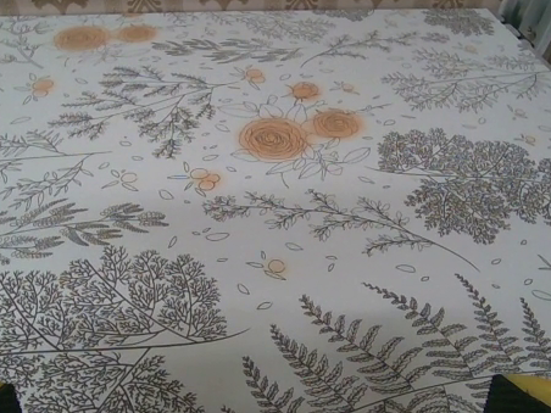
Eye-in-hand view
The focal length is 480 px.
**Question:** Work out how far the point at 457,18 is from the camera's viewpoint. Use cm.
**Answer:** approximately 41.1 cm

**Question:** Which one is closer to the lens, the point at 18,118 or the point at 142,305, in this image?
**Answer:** the point at 142,305

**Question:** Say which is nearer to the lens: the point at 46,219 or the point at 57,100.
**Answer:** the point at 46,219

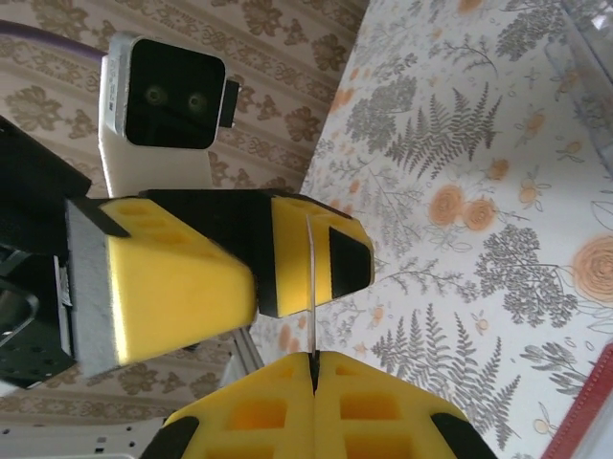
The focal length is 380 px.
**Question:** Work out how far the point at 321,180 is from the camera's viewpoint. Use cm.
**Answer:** approximately 60.7 cm

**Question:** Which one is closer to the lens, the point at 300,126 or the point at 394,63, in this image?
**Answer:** the point at 394,63

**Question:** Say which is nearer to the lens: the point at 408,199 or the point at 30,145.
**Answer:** the point at 30,145

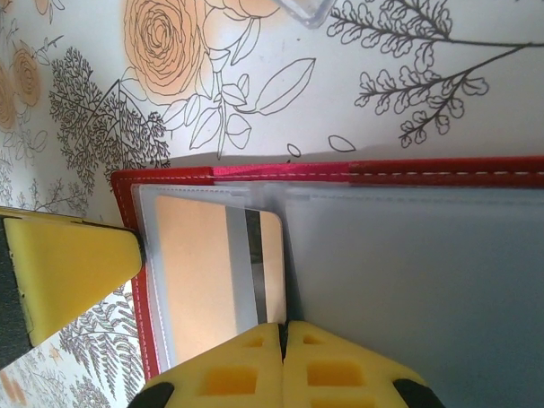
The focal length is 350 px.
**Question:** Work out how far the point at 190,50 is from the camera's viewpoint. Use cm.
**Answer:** approximately 10.3 cm

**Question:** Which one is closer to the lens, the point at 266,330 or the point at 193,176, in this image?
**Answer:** the point at 266,330

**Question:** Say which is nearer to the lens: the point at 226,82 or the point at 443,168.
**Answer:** the point at 443,168

